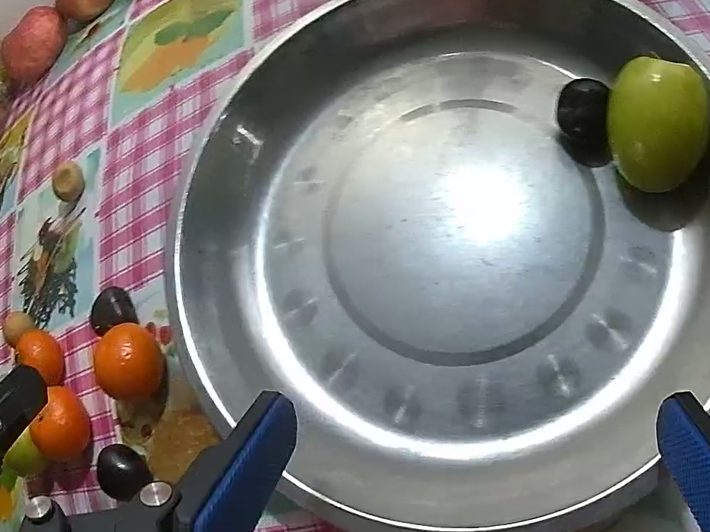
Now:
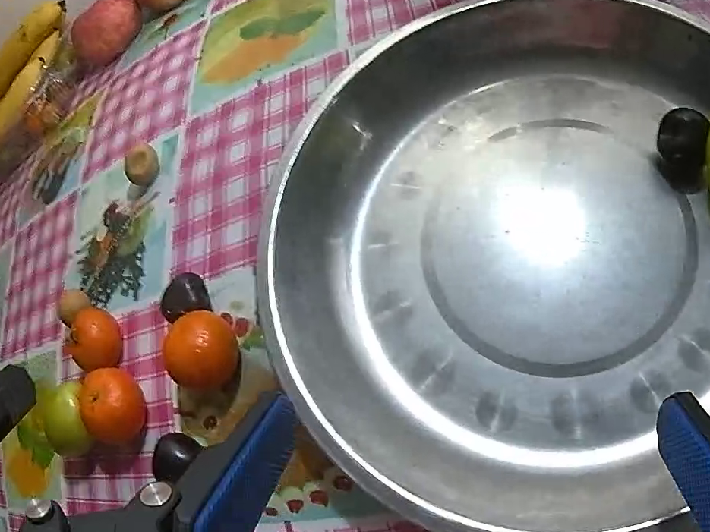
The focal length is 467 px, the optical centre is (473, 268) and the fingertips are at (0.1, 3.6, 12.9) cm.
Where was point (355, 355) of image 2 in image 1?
[261, 357]
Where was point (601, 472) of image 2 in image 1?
[514, 460]
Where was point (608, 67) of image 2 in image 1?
[509, 43]
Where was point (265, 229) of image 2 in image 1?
[171, 238]
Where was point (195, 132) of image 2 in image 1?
[115, 143]
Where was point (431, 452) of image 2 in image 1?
[342, 449]
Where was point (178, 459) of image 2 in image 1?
[121, 470]
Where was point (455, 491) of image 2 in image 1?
[368, 487]
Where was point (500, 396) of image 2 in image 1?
[405, 389]
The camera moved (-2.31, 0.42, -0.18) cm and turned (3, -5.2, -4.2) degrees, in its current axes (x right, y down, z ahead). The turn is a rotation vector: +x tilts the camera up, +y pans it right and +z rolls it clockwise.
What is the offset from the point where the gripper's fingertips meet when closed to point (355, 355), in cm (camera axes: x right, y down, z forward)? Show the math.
Match in image 1: (261, 357)
Lens distortion: too large to triangulate
Estimated depth ≈ 17.4 cm
Right of the camera ≈ -4.6 cm
Down from the camera ≈ 3.4 cm
Offset = (right, down, depth) - fingertips = (-4.6, 3.4, 17.4) - (0.1, 3.6, 12.9) = (-4.7, -0.2, 4.5) cm
Between the fingers? no
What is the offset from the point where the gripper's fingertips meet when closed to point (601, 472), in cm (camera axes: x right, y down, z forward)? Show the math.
Match in image 1: (514, 460)
Lens distortion: too large to triangulate
Estimated depth ≈ 14.7 cm
Right of the camera ≈ 4.5 cm
Down from the camera ≈ 7.1 cm
Offset = (right, down, depth) - fingertips = (4.5, 7.1, 14.7) - (0.1, 3.6, 12.9) = (4.4, 3.5, 1.8) cm
Between the fingers? no
